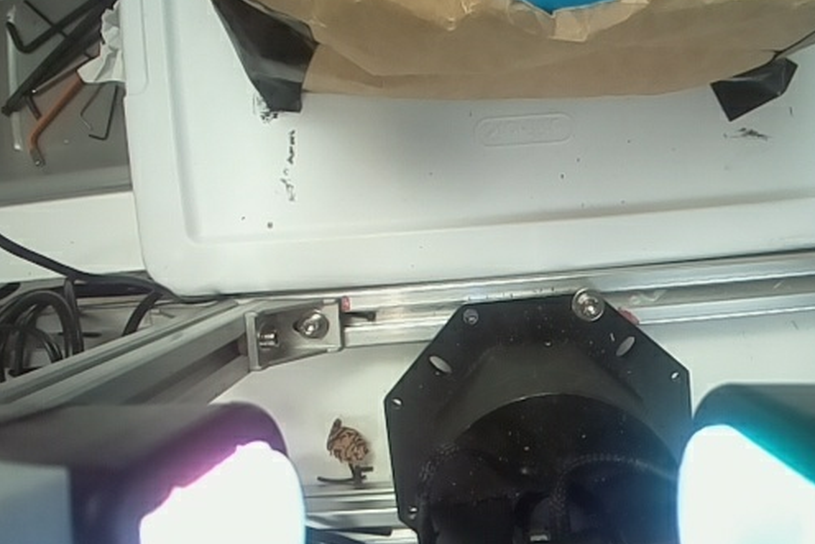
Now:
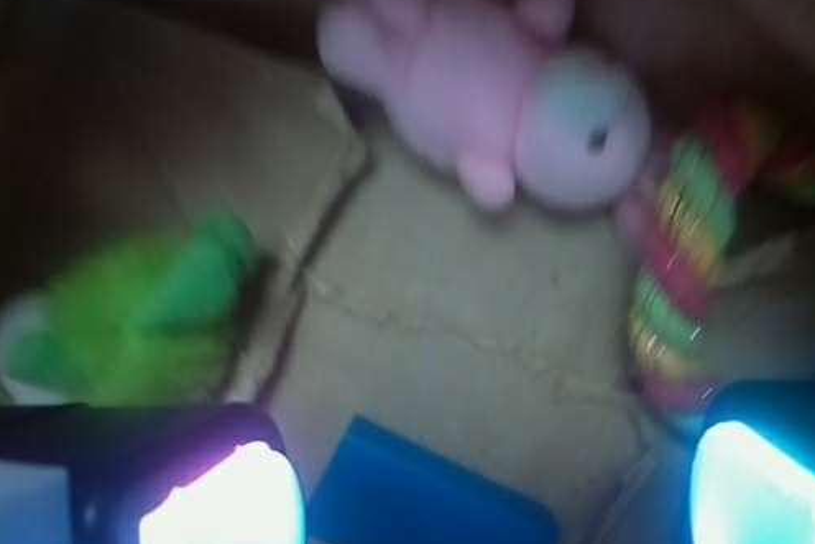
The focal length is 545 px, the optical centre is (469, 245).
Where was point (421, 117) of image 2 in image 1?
out of view
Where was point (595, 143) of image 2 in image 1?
out of view
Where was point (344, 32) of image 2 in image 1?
out of view
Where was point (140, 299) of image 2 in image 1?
out of view
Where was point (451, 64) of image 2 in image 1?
out of view
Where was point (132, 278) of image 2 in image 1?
out of view
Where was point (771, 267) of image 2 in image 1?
out of view
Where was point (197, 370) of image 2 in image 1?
out of view
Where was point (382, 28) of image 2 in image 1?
out of view
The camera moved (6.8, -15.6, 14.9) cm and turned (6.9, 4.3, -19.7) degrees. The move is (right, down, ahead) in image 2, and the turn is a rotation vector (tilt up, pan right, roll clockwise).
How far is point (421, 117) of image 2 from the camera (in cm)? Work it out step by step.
Match in image 1: out of view, so can't triangulate
Depth ≈ 12.6 cm
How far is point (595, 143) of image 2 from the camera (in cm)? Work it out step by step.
Match in image 1: out of view, so can't triangulate
Depth ≈ 12.2 cm
